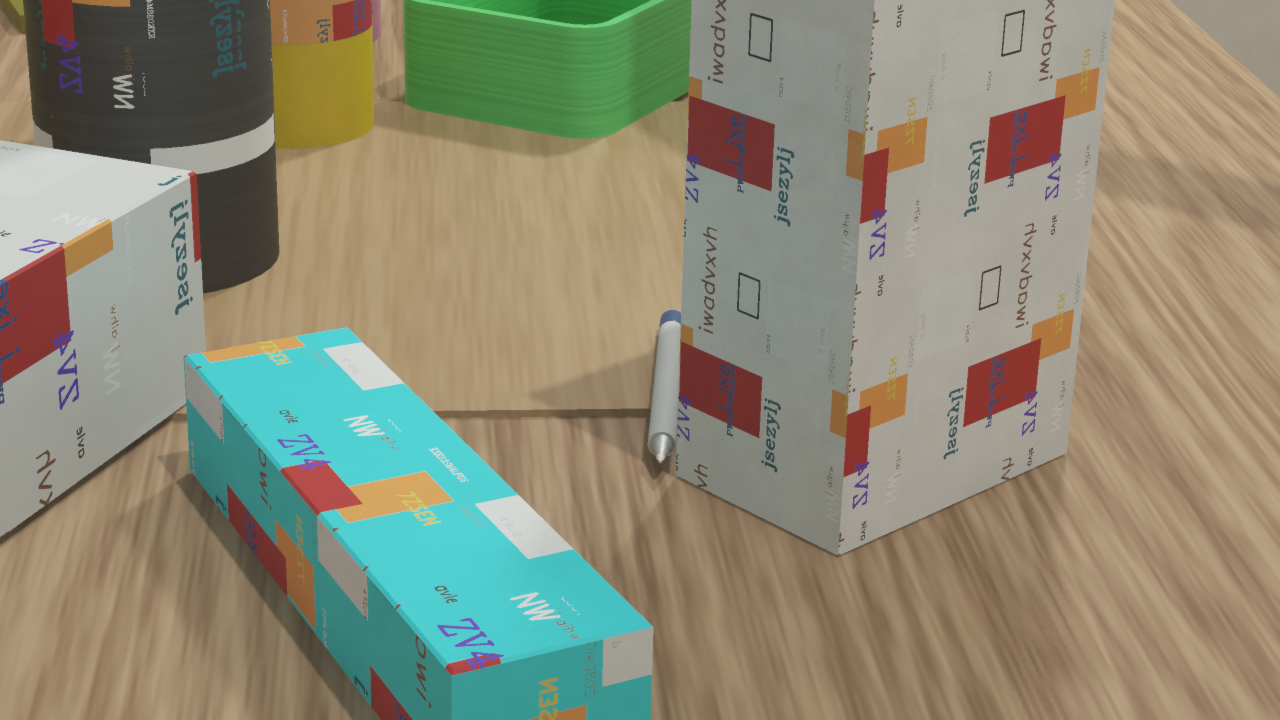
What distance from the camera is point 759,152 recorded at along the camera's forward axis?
0.588m

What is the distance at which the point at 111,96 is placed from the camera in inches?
28.38

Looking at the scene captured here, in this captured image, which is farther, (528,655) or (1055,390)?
(1055,390)

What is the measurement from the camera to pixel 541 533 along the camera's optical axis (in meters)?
0.539

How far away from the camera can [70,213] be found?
0.624m

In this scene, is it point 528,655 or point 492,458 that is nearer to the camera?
point 528,655

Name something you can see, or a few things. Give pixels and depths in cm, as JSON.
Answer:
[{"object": "pen", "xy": [665, 388], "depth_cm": 67.5}]

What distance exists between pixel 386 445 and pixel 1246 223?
38.8 centimetres

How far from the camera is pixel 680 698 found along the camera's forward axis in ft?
1.777

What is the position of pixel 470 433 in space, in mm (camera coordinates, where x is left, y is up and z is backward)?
(48, -21, -668)

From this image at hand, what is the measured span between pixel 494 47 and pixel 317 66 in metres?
0.071

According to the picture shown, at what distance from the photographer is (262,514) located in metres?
0.585

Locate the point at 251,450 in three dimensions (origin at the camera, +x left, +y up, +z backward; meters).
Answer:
(0.096, -0.022, -0.585)

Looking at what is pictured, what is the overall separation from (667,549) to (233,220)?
218 millimetres

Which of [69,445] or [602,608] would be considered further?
[69,445]

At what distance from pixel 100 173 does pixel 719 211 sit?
176 millimetres

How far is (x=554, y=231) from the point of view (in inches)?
31.93

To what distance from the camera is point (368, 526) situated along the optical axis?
0.540 metres
